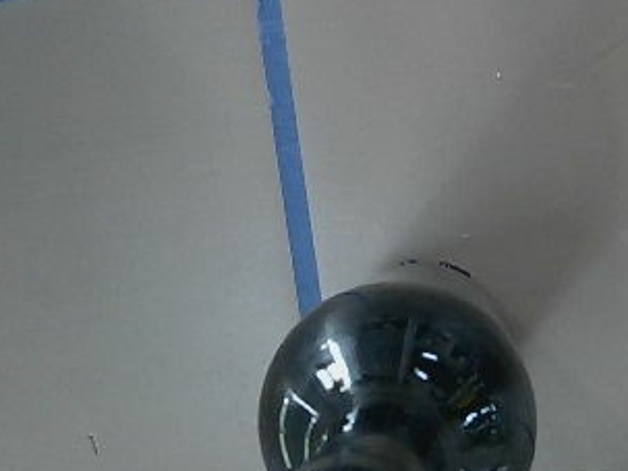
[request] camera to point (595, 129) distance pls
Give it in inches.
[reply] around 14.8 inches
[request] Give me the depth of point (260, 308). Give it in inches.
[reply] around 15.8 inches
[request] Point (104, 69) or point (270, 422), farther from camera?
[reply] point (104, 69)
[request] how far away is point (541, 314) from the camera in this shot
Give it in inches.
[reply] around 15.1 inches
[request] What's the range from the camera to point (595, 208) (inches)?
[reply] around 14.8 inches
[request] the depth at point (374, 86) (inches)?
[reply] around 15.3 inches
[request] Any idea how far point (104, 69) is from point (541, 314) (inches)?
[reply] around 8.1 inches
[request] Length of the straight line joining point (595, 208) and point (270, 422) (inches)?
[reply] around 7.6 inches
